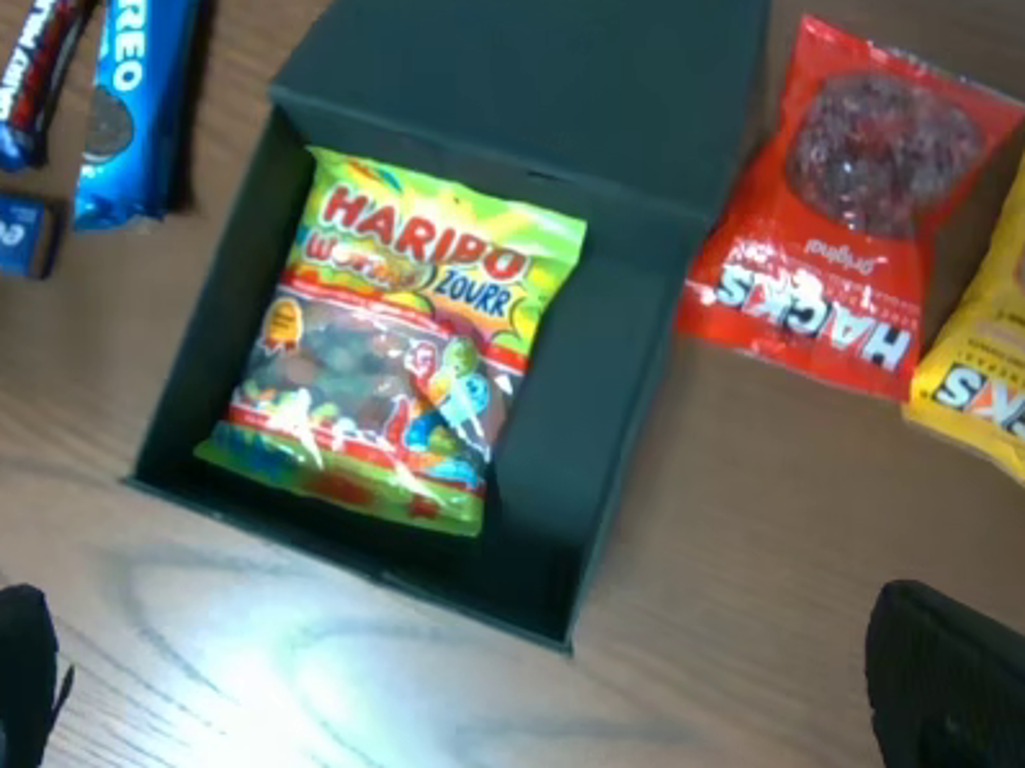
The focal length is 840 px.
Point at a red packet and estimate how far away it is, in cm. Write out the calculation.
Location: (812, 266)
Endpoints: (787, 363), (915, 59)
Size in pixels = √((915 − 787)² + (363 − 59)²) = 330 px
True size ≈ 15.9 cm
Depth = focal length × true size / size in pixels = 840 × 15.9 / 330 = 40.5 cm
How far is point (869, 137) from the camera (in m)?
0.385
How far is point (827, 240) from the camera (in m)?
0.382
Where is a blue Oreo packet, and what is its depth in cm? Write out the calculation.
Location: (132, 140)
Endpoints: (97, 58), (184, 71)
Size in pixels = √((184 − 97)² + (71 − 58)²) = 88 px
True size ≈ 4.3 cm
Depth = focal length × true size / size in pixels = 840 × 4.3 / 88 = 41.0 cm
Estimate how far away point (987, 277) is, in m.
0.381
